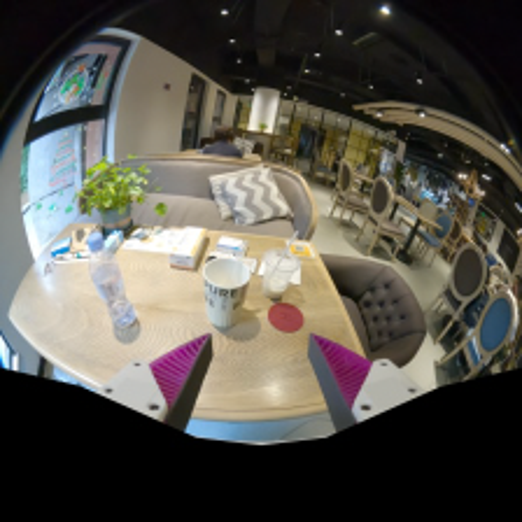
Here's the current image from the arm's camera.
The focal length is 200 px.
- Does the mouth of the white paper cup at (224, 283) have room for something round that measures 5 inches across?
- no
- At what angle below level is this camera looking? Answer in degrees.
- 36 deg
